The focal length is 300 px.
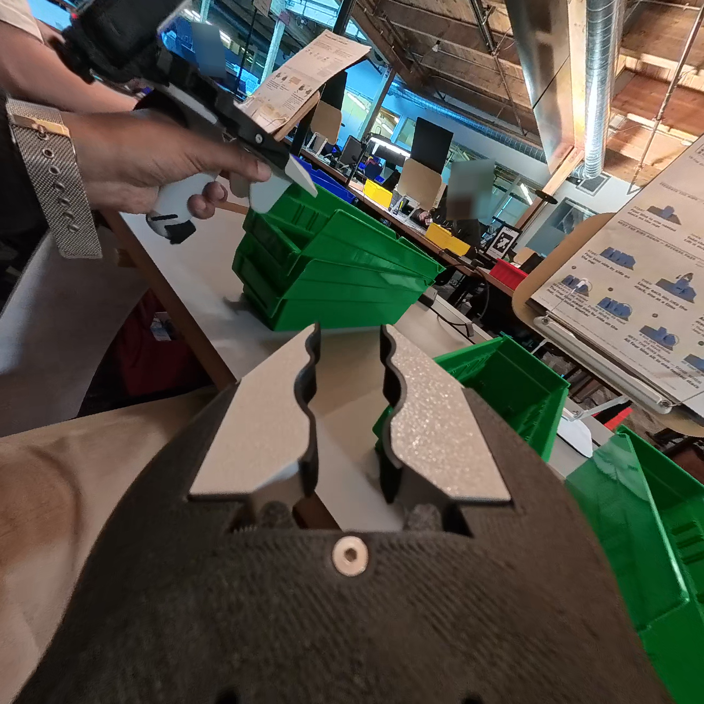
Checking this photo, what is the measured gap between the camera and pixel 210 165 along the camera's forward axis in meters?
0.23

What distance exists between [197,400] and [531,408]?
442 millimetres

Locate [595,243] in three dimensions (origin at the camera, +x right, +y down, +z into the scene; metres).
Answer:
(0.412, -0.183, 0.500)

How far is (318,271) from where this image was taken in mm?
298

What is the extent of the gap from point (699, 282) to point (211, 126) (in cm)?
66.3

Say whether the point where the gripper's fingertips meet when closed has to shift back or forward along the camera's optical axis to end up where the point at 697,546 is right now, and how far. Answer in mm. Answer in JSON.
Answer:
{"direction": "forward", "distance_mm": 139}

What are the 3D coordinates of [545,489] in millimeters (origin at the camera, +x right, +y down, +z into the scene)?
(42, 30, 64)

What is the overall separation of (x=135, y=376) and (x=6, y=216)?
851mm

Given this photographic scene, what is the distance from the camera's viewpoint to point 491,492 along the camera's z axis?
6.4 cm

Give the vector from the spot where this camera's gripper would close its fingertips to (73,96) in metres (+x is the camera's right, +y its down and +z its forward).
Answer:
(-0.455, -0.403, 0.330)

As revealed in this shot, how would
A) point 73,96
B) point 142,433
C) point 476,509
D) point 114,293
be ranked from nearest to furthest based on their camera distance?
point 476,509, point 142,433, point 73,96, point 114,293

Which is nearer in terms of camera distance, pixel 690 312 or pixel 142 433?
pixel 142 433

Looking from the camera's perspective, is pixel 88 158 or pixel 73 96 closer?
pixel 88 158

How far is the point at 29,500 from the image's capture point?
0.20 m

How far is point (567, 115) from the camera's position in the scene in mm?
4407

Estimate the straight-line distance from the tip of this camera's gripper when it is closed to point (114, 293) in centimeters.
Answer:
68.8

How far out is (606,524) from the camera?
0.26 meters

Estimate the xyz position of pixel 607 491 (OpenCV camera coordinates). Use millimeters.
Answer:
(256, 140, 296)

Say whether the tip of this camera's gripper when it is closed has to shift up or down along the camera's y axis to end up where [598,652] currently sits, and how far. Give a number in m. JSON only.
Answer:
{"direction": "down", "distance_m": 0.055}

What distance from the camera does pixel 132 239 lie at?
35.1 cm

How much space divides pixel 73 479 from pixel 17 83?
639mm

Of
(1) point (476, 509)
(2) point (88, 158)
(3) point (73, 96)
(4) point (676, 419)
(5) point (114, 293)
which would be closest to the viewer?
(1) point (476, 509)

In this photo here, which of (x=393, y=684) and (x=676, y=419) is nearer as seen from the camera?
(x=393, y=684)

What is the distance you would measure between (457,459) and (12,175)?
263 millimetres

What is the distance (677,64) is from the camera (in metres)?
2.93

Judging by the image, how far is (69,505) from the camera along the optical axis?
21.2 centimetres

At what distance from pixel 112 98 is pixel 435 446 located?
779 mm
